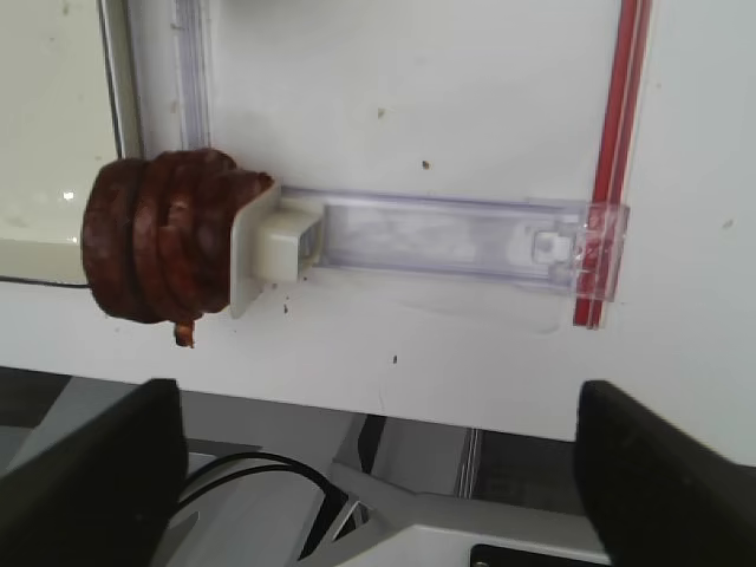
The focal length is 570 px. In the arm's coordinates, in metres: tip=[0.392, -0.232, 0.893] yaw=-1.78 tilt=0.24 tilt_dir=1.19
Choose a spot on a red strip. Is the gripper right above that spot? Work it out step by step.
Red strip: at (610, 170)
Where the gripper would land: (450, 246)
Offset right in the picture ≈ 0.057 m
Offset up in the picture ≈ 0.034 m
Picture right, in the arm's axes = (cos(yaw), sin(yaw)) = (cos(-1.78), sin(-1.78)) = (-0.208, -0.978)
Picture up, in the arm's axes = (-sin(yaw), cos(yaw)) = (0.978, -0.208)
Move = offset right · picture right + offset up · picture up = 0.057 · (-0.208, -0.978) + 0.034 · (0.978, -0.208) = (0.021, -0.063) m
New position = tip + move = (0.392, -0.232) + (0.021, -0.063) = (0.413, -0.295) m
Length of the move = √(0.021² + (-0.063)²) = 0.066 m
Lined up (within 0.02 m)? 0.066 ≥ 0.02, so no
